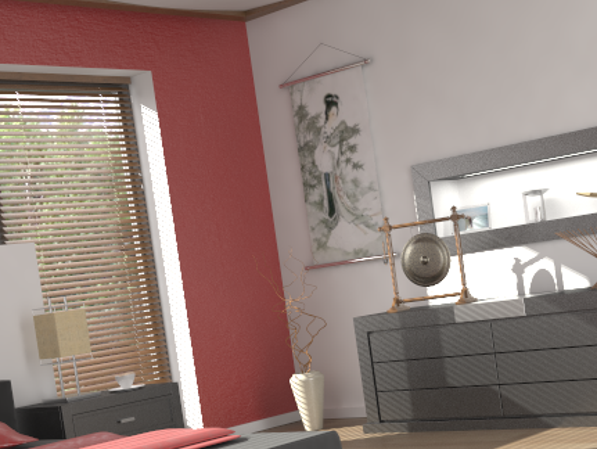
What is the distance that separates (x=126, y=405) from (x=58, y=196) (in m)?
1.40

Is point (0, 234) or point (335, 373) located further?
point (335, 373)

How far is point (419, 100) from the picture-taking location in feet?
21.9

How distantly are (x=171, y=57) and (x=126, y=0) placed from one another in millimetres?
693

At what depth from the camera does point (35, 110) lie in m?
6.63

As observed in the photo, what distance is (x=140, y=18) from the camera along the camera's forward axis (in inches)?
273

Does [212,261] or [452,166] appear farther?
[212,261]

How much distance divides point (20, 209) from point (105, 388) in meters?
1.08

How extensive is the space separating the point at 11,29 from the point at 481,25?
2.37 metres

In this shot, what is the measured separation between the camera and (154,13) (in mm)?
6735

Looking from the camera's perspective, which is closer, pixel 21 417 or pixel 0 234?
pixel 21 417

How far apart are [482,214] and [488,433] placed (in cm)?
139

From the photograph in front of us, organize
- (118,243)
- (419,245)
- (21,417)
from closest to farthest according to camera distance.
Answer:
(21,417), (419,245), (118,243)

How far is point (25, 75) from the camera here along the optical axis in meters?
6.51

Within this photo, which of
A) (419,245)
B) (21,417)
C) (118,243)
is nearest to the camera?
(21,417)

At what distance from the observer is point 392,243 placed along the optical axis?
6862mm

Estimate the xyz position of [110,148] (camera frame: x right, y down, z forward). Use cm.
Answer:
(-105, -41, 695)

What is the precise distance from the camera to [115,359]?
6676 millimetres

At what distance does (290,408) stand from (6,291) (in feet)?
6.93

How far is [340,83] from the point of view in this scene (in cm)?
703

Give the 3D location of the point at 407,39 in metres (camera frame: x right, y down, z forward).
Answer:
(0.59, -0.99, 6.71)

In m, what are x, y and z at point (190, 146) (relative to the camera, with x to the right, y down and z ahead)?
(-0.61, -0.44, 7.07)

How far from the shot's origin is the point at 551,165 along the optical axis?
6.43 metres
